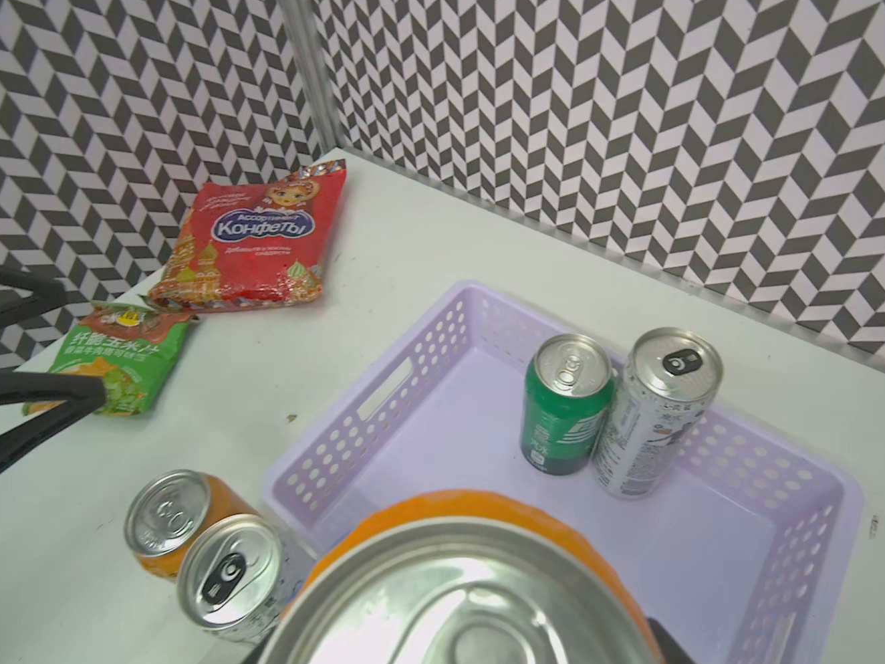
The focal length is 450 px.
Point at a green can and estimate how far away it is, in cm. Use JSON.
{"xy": [569, 386], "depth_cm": 31.2}
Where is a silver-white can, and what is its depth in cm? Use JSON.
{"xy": [672, 377], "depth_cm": 27.4}
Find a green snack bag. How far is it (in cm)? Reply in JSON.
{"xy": [123, 344], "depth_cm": 47.9}
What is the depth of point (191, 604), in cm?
22.6
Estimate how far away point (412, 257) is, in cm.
57.4
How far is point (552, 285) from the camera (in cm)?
51.3
